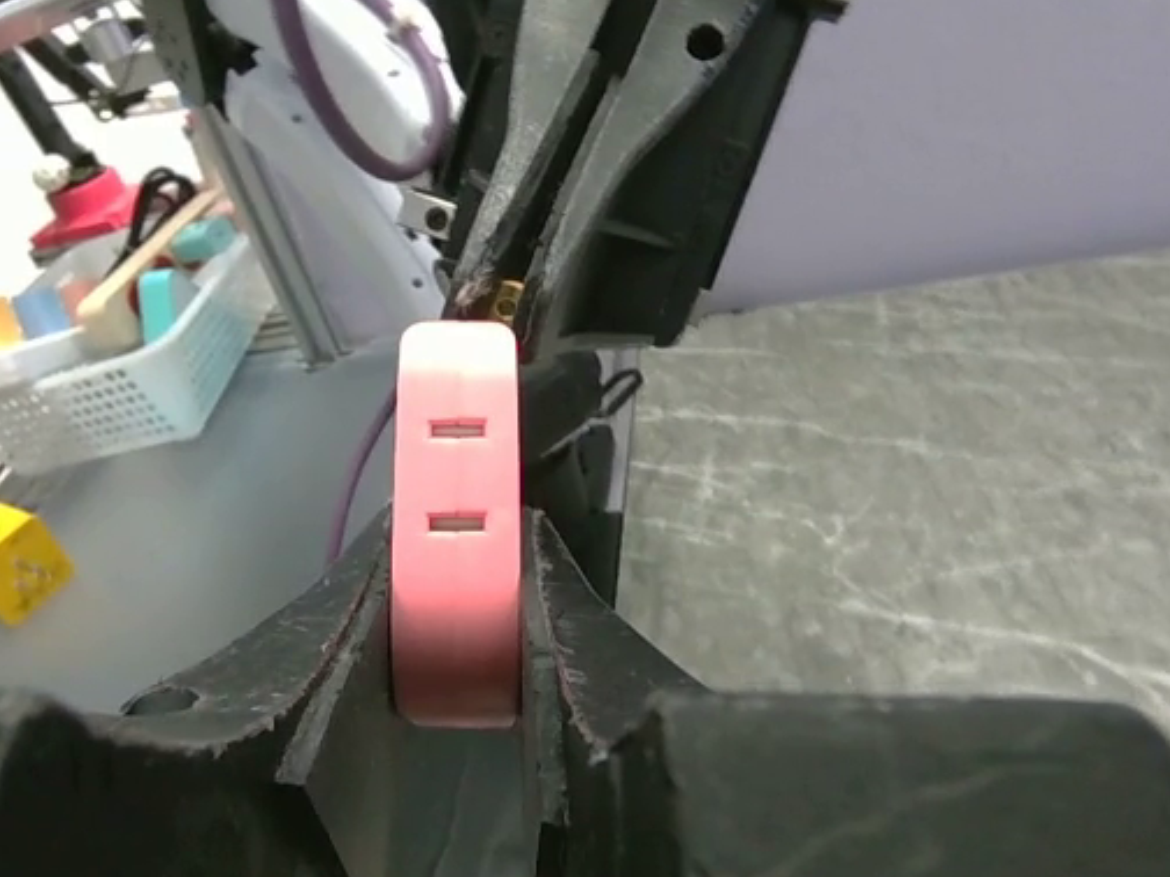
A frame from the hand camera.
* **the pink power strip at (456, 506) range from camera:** 12.5 cm
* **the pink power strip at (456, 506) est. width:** 1.7 cm
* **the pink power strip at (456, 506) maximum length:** 5.7 cm
